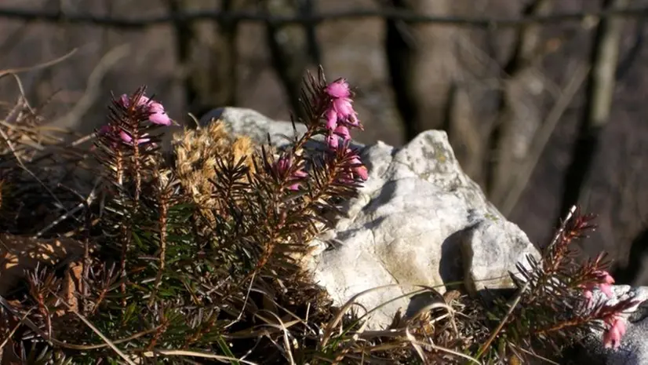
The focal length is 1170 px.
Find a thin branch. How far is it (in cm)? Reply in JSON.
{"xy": [542, 140], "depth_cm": 226.1}
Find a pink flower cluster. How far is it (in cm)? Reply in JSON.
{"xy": [342, 123], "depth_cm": 55.9}
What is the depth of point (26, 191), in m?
0.720
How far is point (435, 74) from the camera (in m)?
1.964
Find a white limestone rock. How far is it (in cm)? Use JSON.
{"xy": [404, 223], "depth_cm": 62.7}
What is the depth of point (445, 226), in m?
0.635
